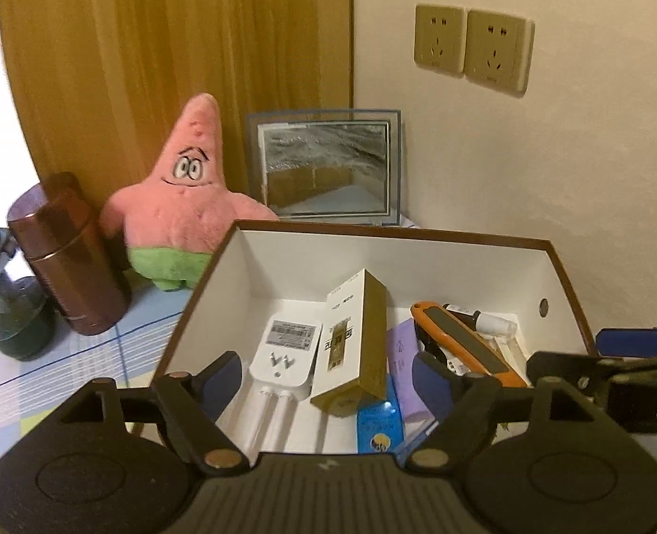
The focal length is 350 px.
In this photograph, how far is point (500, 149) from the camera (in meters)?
0.365

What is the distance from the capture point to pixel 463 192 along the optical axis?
44.5 centimetres

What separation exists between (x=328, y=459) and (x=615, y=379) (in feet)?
0.405

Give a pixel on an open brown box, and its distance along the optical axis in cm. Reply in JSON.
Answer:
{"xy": [545, 279], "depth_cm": 32.4}

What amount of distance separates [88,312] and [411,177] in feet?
1.641

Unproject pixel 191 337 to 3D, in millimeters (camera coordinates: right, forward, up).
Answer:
(-114, 274, -59)

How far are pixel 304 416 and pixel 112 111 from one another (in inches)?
16.85

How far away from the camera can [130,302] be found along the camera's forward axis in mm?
433

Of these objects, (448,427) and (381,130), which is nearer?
(448,427)

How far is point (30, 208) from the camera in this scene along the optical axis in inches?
11.28

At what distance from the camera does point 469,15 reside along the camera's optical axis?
30.3 centimetres

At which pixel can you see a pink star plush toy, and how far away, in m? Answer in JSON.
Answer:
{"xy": [186, 208], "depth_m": 0.376}

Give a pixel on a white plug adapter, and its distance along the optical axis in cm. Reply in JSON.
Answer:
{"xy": [287, 350], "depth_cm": 33.7}

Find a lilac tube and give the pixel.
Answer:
[403,364]

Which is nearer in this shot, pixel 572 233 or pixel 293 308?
pixel 572 233

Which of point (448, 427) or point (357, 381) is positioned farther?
point (357, 381)

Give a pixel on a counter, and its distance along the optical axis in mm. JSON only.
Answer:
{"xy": [101, 345], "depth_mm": 378}

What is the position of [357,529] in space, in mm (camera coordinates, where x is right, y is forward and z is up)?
(5, 43, -40)

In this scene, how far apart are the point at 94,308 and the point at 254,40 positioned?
418 millimetres

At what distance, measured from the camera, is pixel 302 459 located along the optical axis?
0.197 ft

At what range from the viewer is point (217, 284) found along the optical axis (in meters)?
0.324

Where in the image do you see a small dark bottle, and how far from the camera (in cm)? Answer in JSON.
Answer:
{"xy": [479, 319], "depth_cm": 35.1}

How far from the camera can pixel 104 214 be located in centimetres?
39.2
